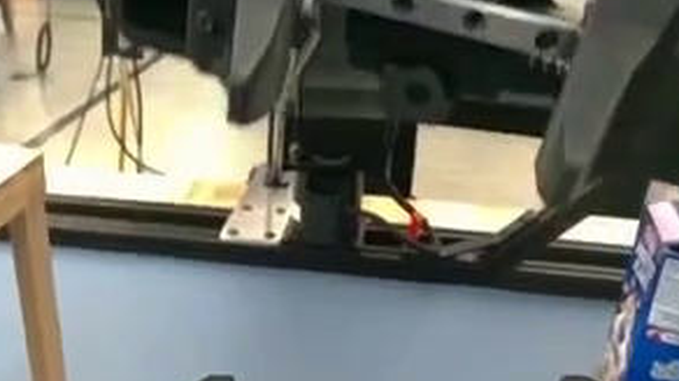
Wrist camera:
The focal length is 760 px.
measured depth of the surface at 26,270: 13.5 in
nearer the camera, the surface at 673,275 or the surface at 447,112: the surface at 447,112
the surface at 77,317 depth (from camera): 20.7 in
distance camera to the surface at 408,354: 19.9 in
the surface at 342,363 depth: 19.2 in
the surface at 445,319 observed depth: 21.7 in
